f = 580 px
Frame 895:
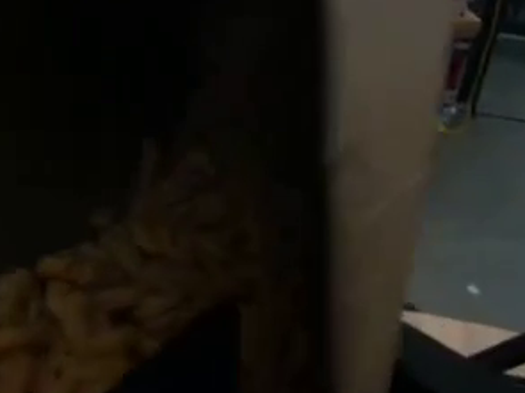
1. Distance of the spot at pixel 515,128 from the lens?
Looking through the camera, the spot at pixel 515,128 is about 451 cm away.
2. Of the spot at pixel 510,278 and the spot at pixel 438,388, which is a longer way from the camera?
Of the spot at pixel 510,278 and the spot at pixel 438,388, the more distant from the viewpoint is the spot at pixel 510,278.
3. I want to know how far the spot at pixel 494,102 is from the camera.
Measured from the camera, the spot at pixel 494,102 is 499 cm away.
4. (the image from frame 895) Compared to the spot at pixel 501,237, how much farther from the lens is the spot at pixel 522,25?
The distance from the camera to the spot at pixel 522,25 exceeds that to the spot at pixel 501,237 by 306 cm.
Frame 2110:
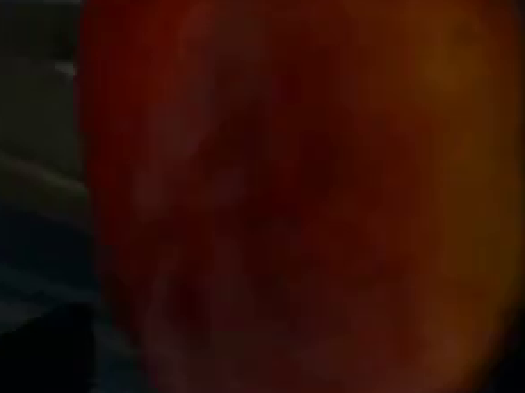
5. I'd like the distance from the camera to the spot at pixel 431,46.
From where the picture was taken, the spot at pixel 431,46 is about 7 cm away.
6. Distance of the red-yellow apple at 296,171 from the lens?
The scene depth at the red-yellow apple at 296,171 is 7 cm.
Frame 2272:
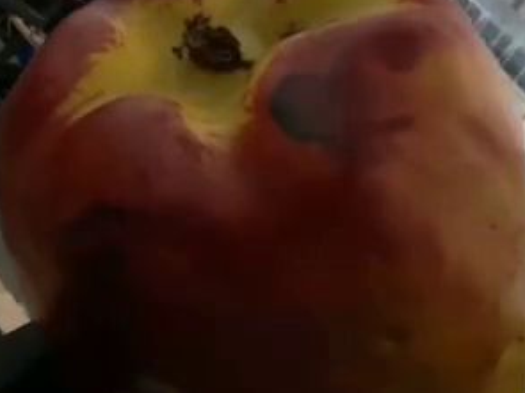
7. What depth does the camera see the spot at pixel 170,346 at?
The camera is separated from the spot at pixel 170,346 by 7 cm.
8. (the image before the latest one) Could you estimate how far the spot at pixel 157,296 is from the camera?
The scene depth at the spot at pixel 157,296 is 8 cm.
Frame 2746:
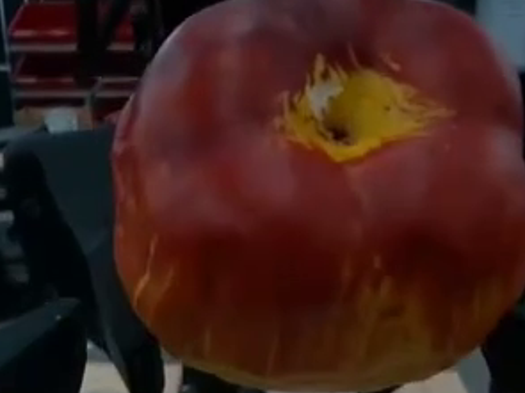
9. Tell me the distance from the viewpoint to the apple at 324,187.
Looking through the camera, the apple at 324,187 is about 8 cm away.
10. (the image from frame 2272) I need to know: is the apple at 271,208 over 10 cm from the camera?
no
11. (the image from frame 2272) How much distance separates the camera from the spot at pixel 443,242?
The spot at pixel 443,242 sits 6 cm from the camera.
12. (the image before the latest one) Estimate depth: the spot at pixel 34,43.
The spot at pixel 34,43 sits 324 cm from the camera.
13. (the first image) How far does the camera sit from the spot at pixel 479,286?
Seen from the camera, the spot at pixel 479,286 lies at a depth of 245 cm.
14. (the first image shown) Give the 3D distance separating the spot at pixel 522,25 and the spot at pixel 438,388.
The Euclidean distance from the spot at pixel 522,25 to the spot at pixel 438,388 measures 664 cm.
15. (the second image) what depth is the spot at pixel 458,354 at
From the lens, the spot at pixel 458,354 is about 8 cm away.
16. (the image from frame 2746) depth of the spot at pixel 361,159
Measured from the camera, the spot at pixel 361,159 is 9 cm away.
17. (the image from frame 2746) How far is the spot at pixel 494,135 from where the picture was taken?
The spot at pixel 494,135 is at a depth of 9 cm.
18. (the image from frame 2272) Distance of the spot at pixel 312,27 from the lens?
The camera sees the spot at pixel 312,27 at a depth of 7 cm.
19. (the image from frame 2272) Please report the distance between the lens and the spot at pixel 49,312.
The spot at pixel 49,312 sits 7 cm from the camera.
